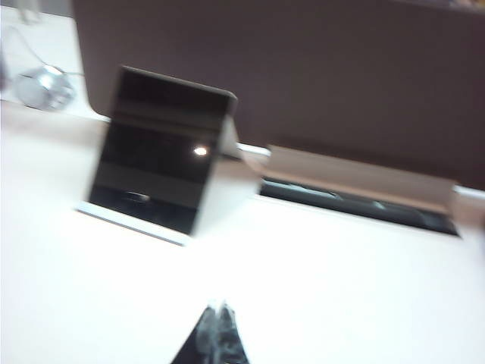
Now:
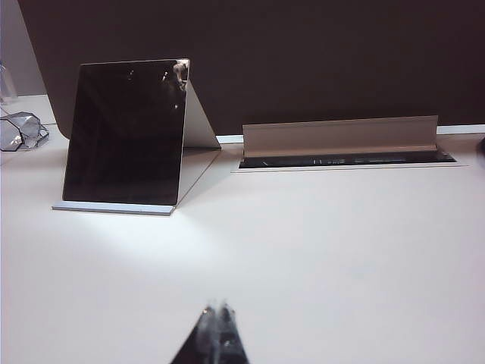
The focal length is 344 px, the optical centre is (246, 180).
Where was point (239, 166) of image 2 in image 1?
[259, 192]
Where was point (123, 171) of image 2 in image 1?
[148, 187]
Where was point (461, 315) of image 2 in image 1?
out of view
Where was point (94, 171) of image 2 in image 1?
[120, 181]
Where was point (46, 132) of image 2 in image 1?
[72, 90]
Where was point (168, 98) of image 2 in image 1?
[203, 126]
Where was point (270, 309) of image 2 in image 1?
out of view
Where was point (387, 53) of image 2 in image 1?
[430, 115]
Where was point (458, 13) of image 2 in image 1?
out of view
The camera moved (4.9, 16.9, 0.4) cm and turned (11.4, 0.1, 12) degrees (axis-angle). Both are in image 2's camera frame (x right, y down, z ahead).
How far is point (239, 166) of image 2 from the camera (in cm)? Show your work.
In image 1: (259, 192)
Lens distortion: small
With the camera's turn undone = (259, 192) rotated by (-11.4, -0.1, -12) degrees = (268, 258)
Parallax in y = 258 - 166 = 92 px
Pixels from centre = 258 - 180 = 78 px
Depth = (focal length * move down - pixels from centre * move ahead) / parallax = (344 * 16.9 - 78 * 0.4) / 92 = (5813.6 - 31.2) / 92 = 5782.4 / 92 = 62.9 cm
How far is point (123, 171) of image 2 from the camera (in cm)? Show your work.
In image 1: (148, 187)
Lens distortion: small
With the camera's turn undone = (148, 187) rotated by (-11.4, -0.1, -12) degrees = (155, 277)
Parallax in y = 277 - 171 = 106 px
Pixels from centre = 277 - 180 = 97 px
Depth = (focal length * move down - pixels from centre * move ahead) / parallax = (344 * 16.9 - 97 * 0.4) / 106 = (5813.6 - 38.8) / 106 = 5774.8 / 106 = 54.5 cm
